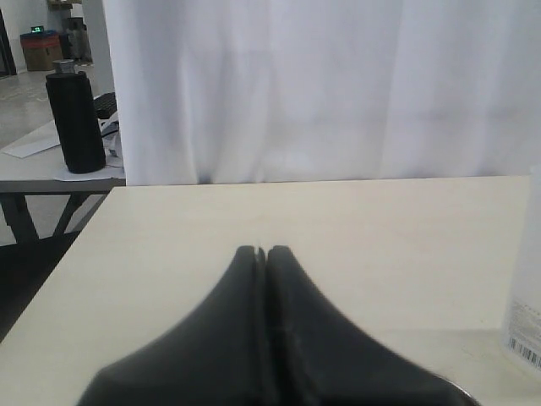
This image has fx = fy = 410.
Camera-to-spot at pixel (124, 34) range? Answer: 57.4 cm.
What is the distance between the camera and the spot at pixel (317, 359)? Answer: 6.2 cm.
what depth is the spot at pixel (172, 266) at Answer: 48.5 cm.
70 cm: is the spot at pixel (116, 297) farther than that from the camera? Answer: No.
